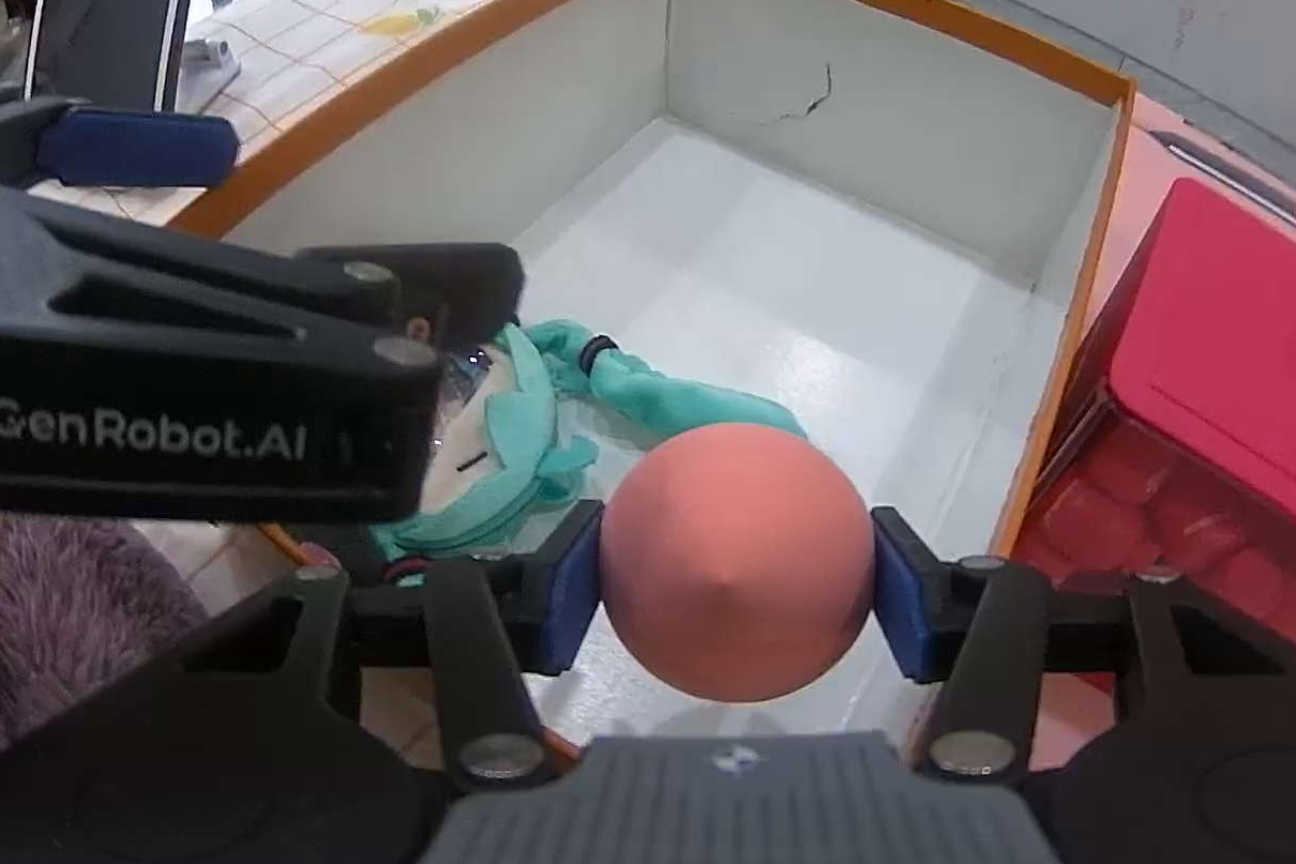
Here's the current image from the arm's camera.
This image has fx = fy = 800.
width of the soft pink ball at [737, 560] in scene: 4.0 cm
depth order the box at [895, 85] vs the plush doll at [539, 448] - farther: the box
distance from the plush doll at [539, 448] to the box at [895, 85]: 20.7 cm
the soft pink ball at [737, 560] distance from viewpoint: 10.5 cm
